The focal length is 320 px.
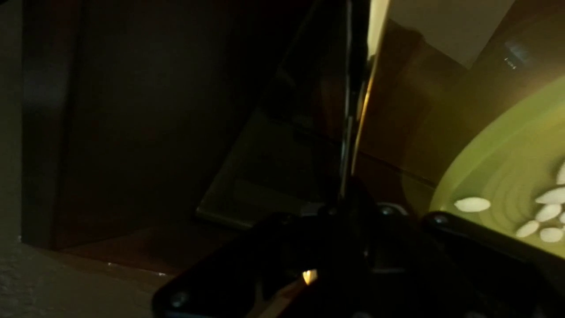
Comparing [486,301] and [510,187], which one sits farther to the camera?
[510,187]

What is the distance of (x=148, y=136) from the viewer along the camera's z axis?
0.140m

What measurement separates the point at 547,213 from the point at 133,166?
0.225 meters

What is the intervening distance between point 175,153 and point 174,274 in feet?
0.407

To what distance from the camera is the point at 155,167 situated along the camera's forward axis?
15.3 cm

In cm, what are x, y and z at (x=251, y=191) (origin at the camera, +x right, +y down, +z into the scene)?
(-1.7, 1.6, 17.1)

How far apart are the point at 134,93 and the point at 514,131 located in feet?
0.519

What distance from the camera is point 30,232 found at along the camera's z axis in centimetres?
18.8

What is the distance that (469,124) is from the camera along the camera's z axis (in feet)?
0.478

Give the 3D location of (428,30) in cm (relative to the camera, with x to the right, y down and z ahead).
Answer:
(5.2, -4.7, 11.7)

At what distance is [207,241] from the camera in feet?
0.666

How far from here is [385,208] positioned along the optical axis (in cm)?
13.0

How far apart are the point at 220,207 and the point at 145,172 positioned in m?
0.044

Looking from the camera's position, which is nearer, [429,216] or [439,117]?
[429,216]

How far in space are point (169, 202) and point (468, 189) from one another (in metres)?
0.156

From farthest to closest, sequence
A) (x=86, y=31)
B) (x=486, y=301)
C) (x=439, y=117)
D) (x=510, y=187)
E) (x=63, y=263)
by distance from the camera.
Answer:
(x=63, y=263) → (x=510, y=187) → (x=439, y=117) → (x=86, y=31) → (x=486, y=301)

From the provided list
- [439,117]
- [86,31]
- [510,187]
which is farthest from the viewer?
[510,187]

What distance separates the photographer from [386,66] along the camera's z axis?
0.125m

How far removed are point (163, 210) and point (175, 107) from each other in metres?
0.072

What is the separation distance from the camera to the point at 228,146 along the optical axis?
146 millimetres

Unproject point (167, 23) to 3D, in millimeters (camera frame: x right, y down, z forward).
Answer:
(-39, -45, 107)

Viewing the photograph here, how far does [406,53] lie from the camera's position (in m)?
0.122

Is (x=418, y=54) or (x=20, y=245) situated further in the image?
(x=20, y=245)
